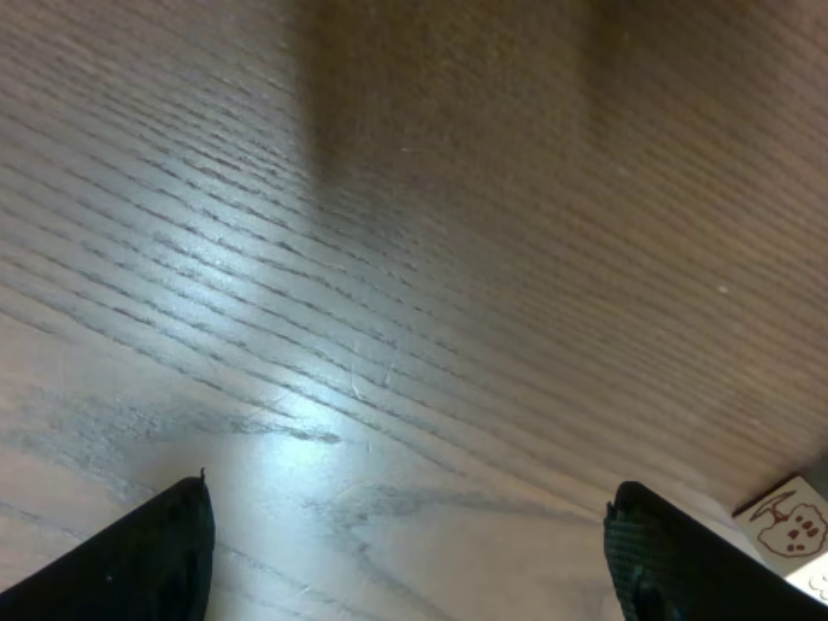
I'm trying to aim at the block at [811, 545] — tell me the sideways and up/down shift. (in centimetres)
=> right by 14.0; down by 8.6
